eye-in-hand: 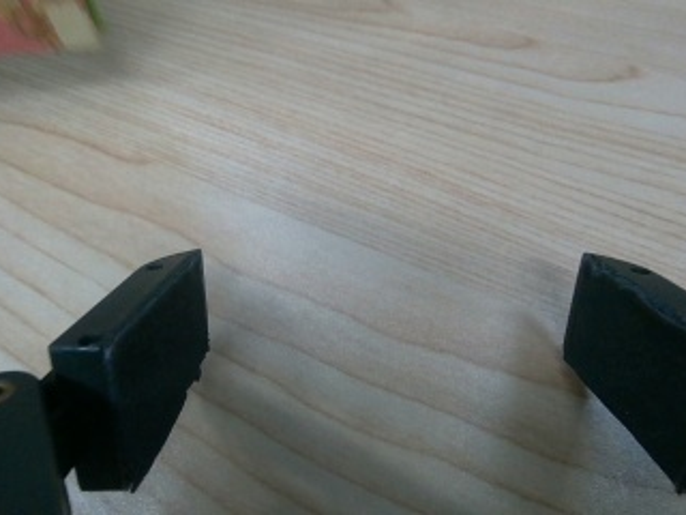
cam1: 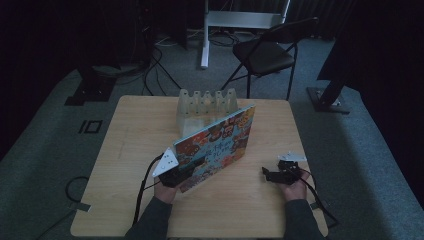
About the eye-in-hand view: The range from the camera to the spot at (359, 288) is 0.111 m.
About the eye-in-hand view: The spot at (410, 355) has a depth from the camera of 0.103 m.
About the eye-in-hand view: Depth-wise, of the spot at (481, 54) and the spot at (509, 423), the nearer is the spot at (509, 423).
